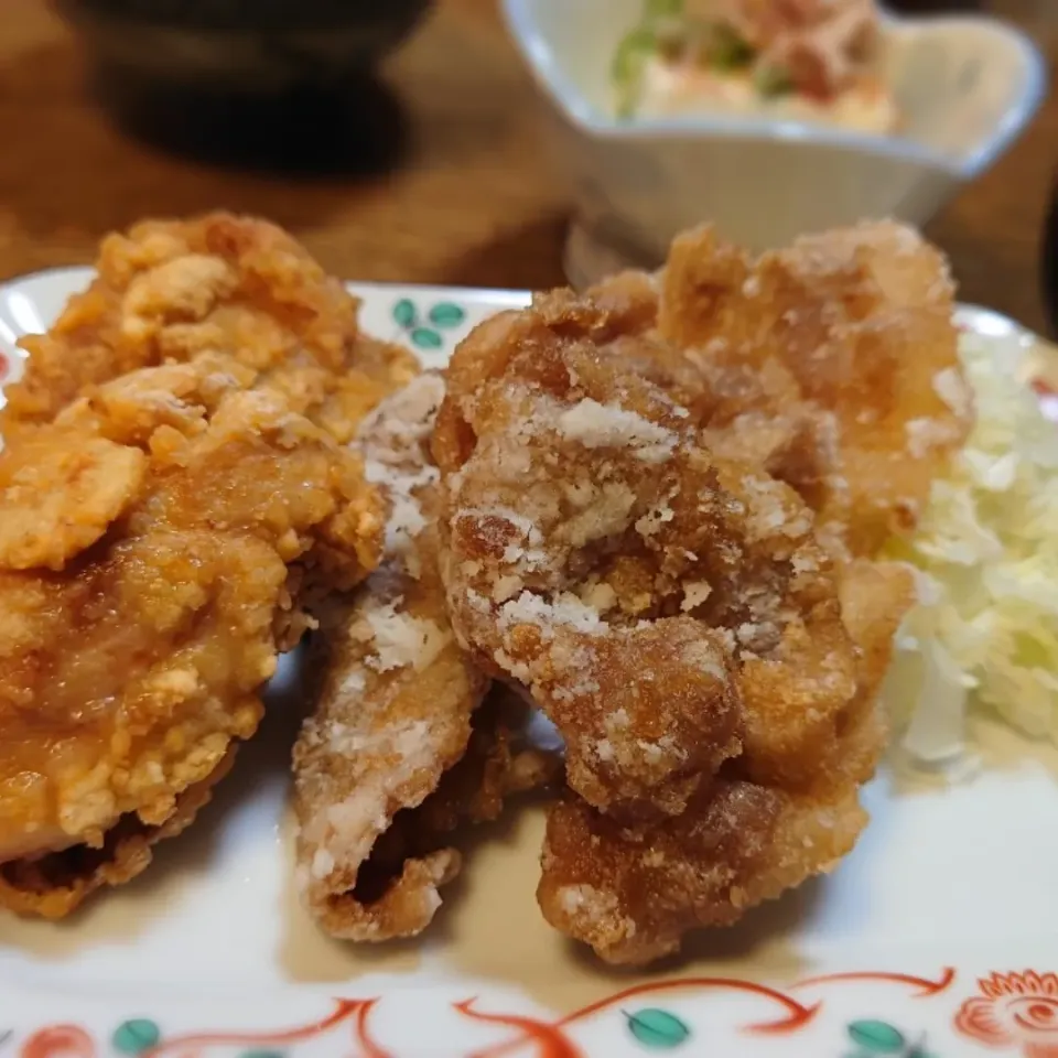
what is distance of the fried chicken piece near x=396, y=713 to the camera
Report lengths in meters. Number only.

0.202

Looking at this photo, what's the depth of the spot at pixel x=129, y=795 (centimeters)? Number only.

18.8

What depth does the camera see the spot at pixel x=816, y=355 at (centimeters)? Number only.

23.6

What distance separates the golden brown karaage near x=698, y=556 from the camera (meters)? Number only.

0.199

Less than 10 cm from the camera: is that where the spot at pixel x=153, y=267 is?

nope

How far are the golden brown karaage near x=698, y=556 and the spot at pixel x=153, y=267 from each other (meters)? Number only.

0.082

